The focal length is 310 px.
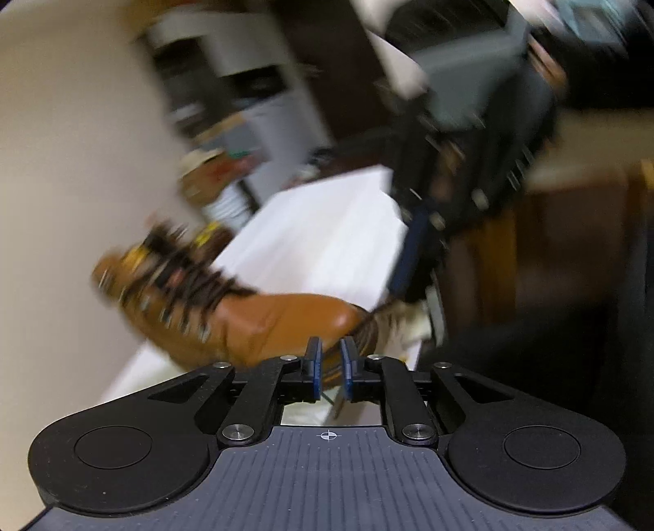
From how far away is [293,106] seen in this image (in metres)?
2.915

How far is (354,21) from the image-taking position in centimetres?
241.1

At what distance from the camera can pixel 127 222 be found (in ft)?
5.347

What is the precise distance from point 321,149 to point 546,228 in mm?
2598

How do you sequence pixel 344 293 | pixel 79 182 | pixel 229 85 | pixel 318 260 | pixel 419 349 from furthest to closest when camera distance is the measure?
1. pixel 229 85
2. pixel 79 182
3. pixel 419 349
4. pixel 318 260
5. pixel 344 293

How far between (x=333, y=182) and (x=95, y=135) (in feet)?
5.871

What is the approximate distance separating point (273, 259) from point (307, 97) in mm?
3341

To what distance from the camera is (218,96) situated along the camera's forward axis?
216.2cm

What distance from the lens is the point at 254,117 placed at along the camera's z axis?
7.752ft

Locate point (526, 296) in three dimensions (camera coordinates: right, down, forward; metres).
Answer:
(0.742, 0.102, 0.966)

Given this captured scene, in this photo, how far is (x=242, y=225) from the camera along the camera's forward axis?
2194 mm

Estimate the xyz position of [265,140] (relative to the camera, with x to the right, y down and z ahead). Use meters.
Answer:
(-0.531, -1.114, 2.472)

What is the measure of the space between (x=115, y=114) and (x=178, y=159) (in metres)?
0.634

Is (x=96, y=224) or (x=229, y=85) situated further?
(x=229, y=85)

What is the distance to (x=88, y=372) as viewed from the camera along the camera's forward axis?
1.292 metres

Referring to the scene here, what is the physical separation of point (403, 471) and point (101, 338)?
1.932 metres

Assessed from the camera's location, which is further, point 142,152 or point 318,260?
point 142,152

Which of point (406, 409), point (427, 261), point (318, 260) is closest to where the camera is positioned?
point (406, 409)

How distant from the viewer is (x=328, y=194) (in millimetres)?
601

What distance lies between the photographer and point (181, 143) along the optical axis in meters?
2.048

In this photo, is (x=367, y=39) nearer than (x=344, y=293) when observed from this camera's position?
No

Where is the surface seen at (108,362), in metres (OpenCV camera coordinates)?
(-1.287, 0.555, 1.424)

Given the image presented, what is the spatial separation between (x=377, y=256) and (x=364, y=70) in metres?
3.181
